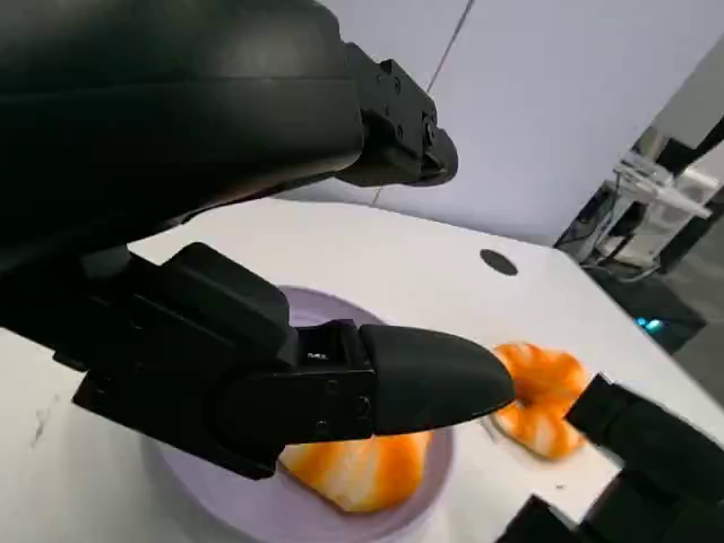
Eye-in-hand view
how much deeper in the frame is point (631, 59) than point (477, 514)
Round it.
30 cm farther.
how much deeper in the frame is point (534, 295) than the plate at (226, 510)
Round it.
35 cm farther.
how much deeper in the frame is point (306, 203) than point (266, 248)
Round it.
11 cm farther.
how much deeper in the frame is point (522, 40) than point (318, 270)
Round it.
8 cm farther.
